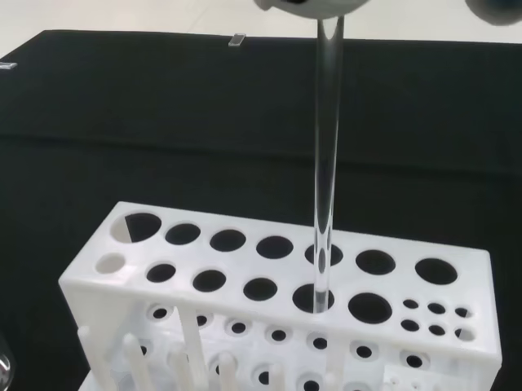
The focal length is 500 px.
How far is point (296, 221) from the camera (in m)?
0.44
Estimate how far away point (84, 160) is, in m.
0.53
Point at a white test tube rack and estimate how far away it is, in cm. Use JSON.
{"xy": [269, 281], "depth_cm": 26.9}
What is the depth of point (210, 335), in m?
0.34
